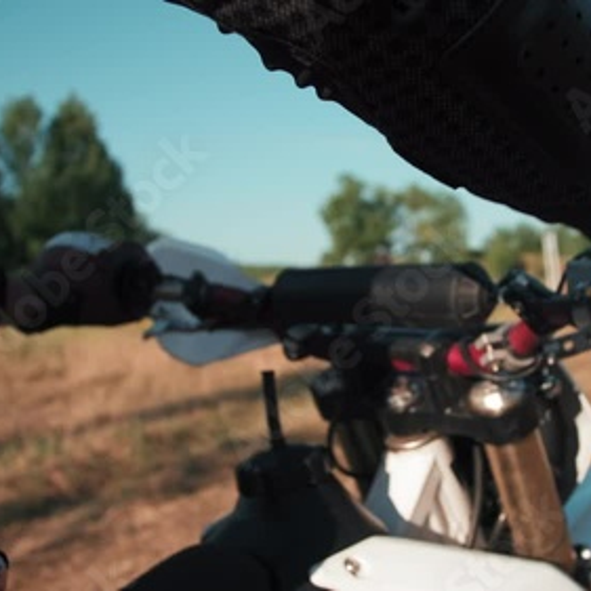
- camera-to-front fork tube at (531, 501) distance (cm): 104.2
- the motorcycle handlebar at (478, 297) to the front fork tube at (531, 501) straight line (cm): 19.7
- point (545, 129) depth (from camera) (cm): 68.0
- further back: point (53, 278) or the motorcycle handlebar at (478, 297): point (53, 278)
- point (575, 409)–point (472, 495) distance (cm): 14.5
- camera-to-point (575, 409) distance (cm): 115.9
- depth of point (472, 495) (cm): 110.3
